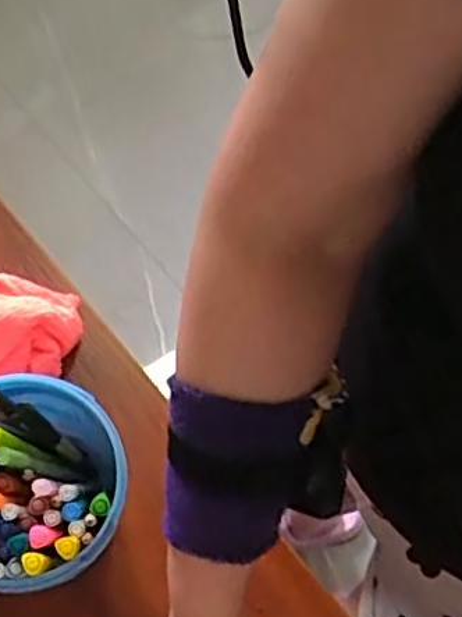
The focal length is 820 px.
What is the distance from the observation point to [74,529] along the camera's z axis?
1.553ft

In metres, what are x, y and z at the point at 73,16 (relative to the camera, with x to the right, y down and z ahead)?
(-0.398, -0.726, 2.093)

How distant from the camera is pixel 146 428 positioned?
2.168 ft

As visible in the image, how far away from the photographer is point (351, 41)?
301 mm

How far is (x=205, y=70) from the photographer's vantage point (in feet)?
7.958

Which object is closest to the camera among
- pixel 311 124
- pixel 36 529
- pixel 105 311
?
pixel 311 124

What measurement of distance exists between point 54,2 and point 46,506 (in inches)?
71.29

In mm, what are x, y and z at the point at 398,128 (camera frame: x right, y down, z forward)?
(62, -67, 320)

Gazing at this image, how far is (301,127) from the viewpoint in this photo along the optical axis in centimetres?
32.9

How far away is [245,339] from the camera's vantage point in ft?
1.246

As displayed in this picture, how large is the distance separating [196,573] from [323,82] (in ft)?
0.892

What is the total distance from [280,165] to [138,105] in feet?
6.914

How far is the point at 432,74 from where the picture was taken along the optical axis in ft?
0.975

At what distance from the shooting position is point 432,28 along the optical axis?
0.932 ft

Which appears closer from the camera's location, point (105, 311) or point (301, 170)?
point (301, 170)

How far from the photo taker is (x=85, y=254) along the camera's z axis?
5.302ft

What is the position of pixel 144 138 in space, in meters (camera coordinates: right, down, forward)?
(-0.257, -0.491, 2.422)

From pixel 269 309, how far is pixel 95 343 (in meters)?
0.323

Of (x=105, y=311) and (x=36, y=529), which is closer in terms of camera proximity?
(x=36, y=529)

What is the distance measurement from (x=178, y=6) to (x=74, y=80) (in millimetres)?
346

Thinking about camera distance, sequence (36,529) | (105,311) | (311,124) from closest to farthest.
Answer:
(311,124) → (36,529) → (105,311)

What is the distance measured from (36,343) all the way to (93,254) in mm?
1027
